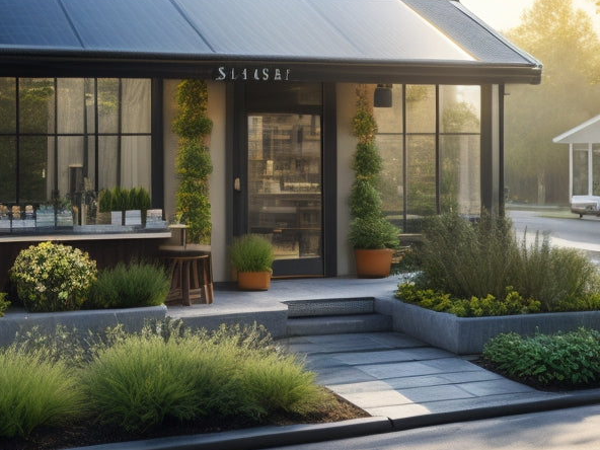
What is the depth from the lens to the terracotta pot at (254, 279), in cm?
1158.6
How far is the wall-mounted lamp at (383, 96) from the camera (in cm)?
1267.2
